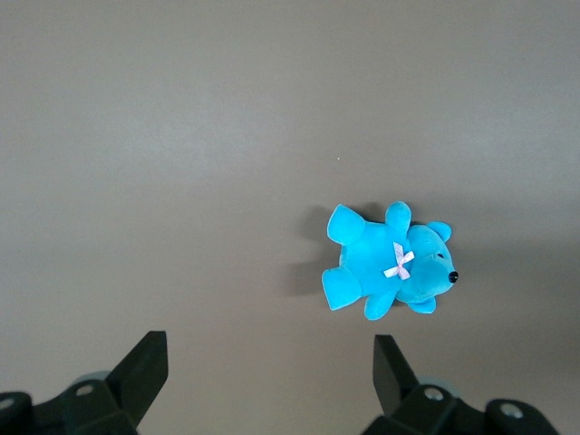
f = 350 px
> Estimate how far from the lens the teddy at pixel (387, 271) is. (in centimeters)
50.6 cm
> Camera-to-spot at pixel (91, 405) range, in centimeters?
9.1 cm
> What's the depth to the spot at pixel (233, 192), in centimeters?
54.0 cm
